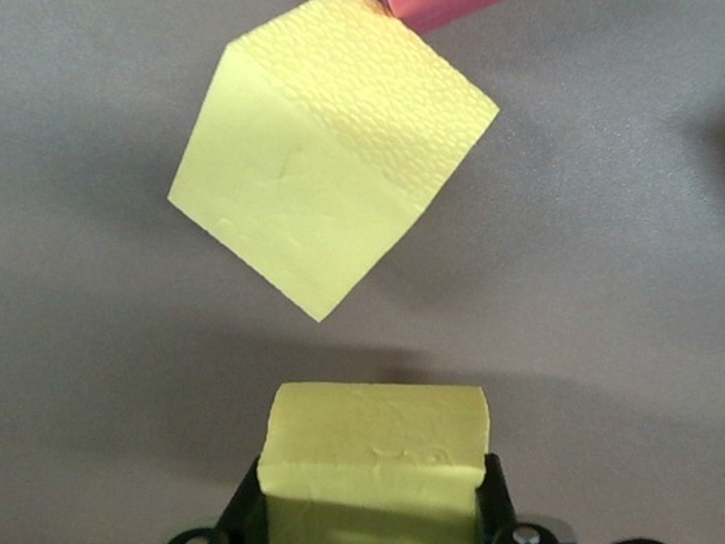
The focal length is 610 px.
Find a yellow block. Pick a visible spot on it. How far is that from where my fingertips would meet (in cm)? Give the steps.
Where the fingertips would meet: pixel (376, 482), depth ≈ 16.4 cm
Yellow block: pixel (335, 127), depth ≈ 14.3 cm
Forward = object depth - fingertip depth = 14.3 - 16.4 = -2.1 cm
Right of the fingertips ≈ -0.8 cm
Down from the fingertips ≈ -9.2 cm
Distance = √(forward² + right² + down²) = √((-2.1)² + (-0.8)² + (-9.2)²) = 9.5 cm
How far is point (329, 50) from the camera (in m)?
0.16
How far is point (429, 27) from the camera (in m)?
0.21
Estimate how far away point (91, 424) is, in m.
0.24
